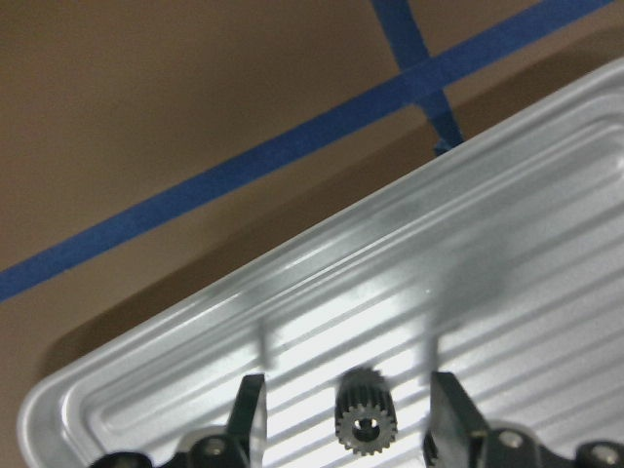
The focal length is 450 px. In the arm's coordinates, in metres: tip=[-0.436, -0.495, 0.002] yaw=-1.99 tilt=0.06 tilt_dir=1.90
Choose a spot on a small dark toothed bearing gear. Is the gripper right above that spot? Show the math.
Small dark toothed bearing gear: pixel (365, 409)
Going straight down, the gripper lands at: (347, 397)
Gap right in the picture: about 0.006 m
Gap up in the picture: about 0.001 m
Picture right, in the arm's axes = (cos(yaw), sin(yaw)) = (cos(-1.99), sin(-1.99)) = (-0.407, -0.913)
Picture up, in the arm's axes = (-sin(yaw), cos(yaw)) = (0.913, -0.407)
Move = gap right * picture right + gap up * picture up = 0.006 * (-0.407, -0.913) + 0.001 * (0.913, -0.407) = (-0.002, -0.006) m
New position = tip + move = (-0.436, -0.495) + (-0.002, -0.006) = (-0.438, -0.501) m
Length of the move = sqrt((-0.002)^2 + (-0.006)^2) = 0.006 m
Lined up (within 0.02 m)? 0.006 < 0.02, so yes
